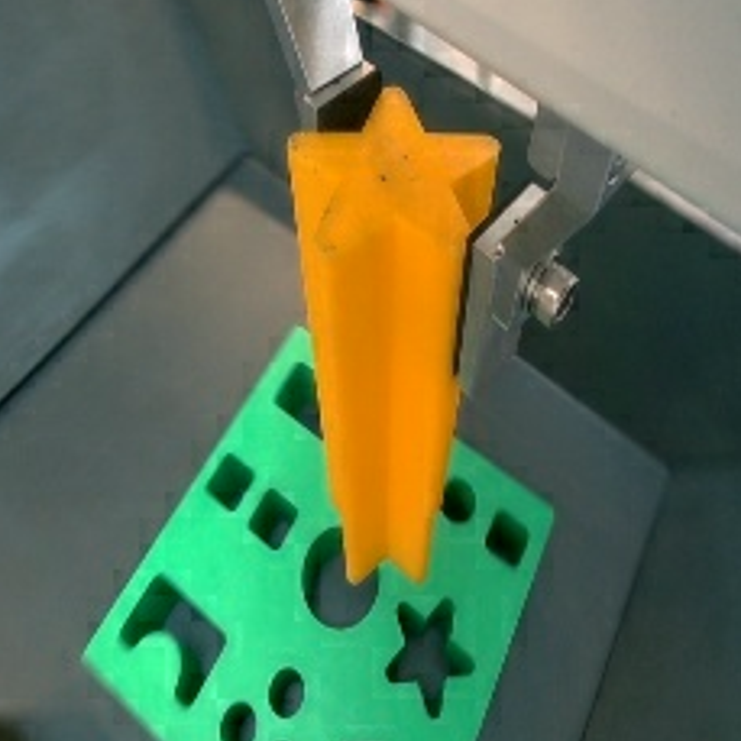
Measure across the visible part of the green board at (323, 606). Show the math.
Real span ≈ 22.8 cm
Edges: (178, 512), (484, 711)
Span in pixels = √((484 − 178)² + (711 − 512)²) = 365 px
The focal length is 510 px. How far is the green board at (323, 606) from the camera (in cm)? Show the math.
Distance from the camera = focal length × real span / span in pixels = 510 × 22.8 / 365 = 31.9 cm
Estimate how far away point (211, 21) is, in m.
0.51
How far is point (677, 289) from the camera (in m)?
0.35
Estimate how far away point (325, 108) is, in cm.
13.9
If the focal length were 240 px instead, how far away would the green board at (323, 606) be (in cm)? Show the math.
Distance from the camera = focal length × real span / span in pixels = 240 × 22.8 / 365 = 15.0 cm
